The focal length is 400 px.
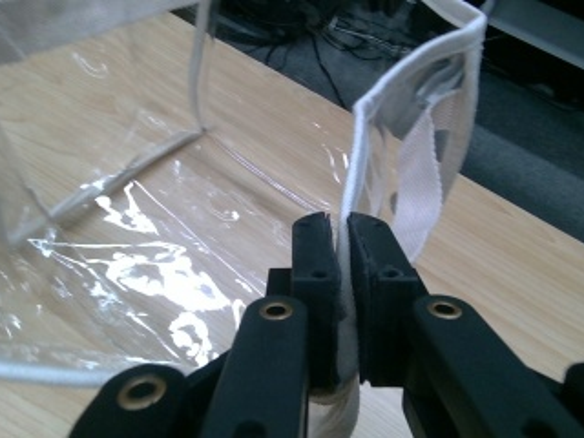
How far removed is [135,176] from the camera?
1.177ft

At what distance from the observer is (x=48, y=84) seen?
40.8 cm

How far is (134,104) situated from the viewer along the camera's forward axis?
1.353 feet

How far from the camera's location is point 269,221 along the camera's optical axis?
0.355 m

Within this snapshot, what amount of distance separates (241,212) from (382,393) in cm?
18.6

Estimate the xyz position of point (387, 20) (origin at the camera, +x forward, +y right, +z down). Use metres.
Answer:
(1.999, 0.490, -1.011)

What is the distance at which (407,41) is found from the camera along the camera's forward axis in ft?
6.291

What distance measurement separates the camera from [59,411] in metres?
0.246

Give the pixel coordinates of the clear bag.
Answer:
(101, 183)

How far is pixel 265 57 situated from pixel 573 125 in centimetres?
143.7

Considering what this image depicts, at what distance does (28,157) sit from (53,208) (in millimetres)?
63

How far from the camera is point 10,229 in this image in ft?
1.017

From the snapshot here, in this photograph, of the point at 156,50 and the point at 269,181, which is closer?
the point at 269,181

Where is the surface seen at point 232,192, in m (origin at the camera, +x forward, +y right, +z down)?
(0.367, -0.054, -0.024)

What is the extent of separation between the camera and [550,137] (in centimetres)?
168.5

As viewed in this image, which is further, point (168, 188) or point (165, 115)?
point (165, 115)

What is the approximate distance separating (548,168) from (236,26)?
1.437 meters

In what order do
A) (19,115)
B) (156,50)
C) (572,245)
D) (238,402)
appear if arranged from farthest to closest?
(156,50) → (572,245) → (19,115) → (238,402)
